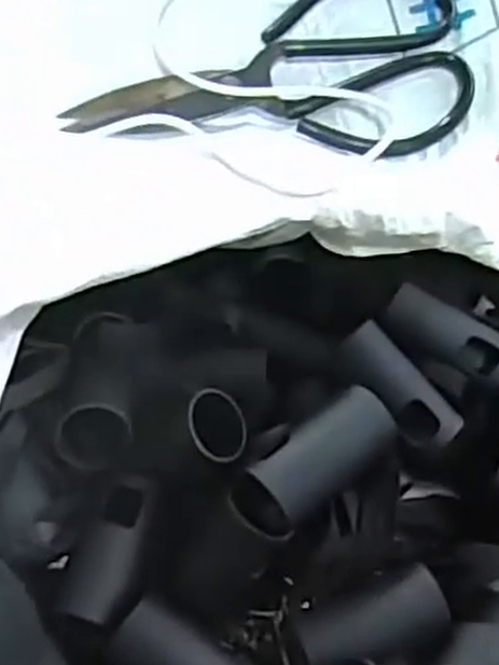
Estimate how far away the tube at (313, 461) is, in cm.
34.1
